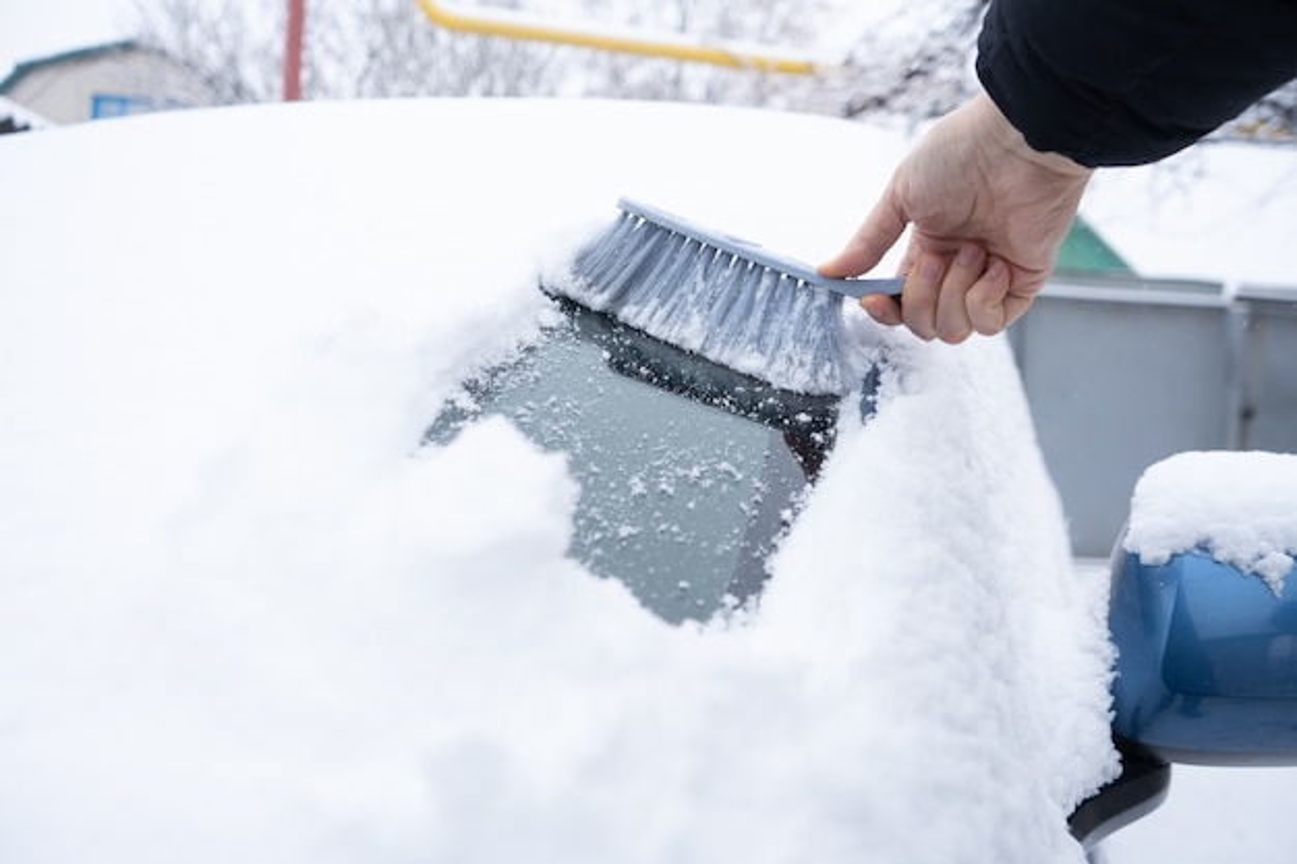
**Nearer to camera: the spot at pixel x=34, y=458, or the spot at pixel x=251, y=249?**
The spot at pixel x=34, y=458

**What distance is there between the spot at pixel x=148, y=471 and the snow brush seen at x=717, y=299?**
About 36.6 cm

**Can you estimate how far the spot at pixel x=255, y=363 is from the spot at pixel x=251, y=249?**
About 13.9 cm

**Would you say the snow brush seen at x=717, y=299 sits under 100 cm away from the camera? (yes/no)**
Yes

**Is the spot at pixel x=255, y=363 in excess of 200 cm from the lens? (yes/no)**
No

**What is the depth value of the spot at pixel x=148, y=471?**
About 68.4 cm

